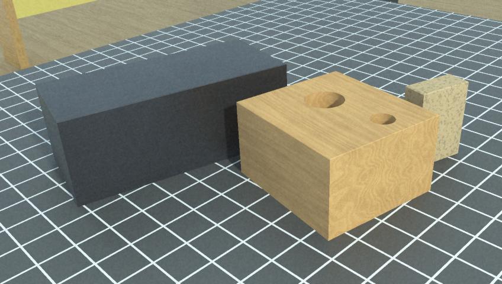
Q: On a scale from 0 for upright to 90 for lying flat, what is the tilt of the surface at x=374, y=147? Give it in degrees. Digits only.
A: 0
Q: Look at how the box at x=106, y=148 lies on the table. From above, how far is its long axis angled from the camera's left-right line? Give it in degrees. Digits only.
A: 29
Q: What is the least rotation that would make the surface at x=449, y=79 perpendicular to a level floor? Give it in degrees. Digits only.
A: 90
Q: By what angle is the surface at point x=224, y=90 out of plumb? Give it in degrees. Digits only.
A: 0
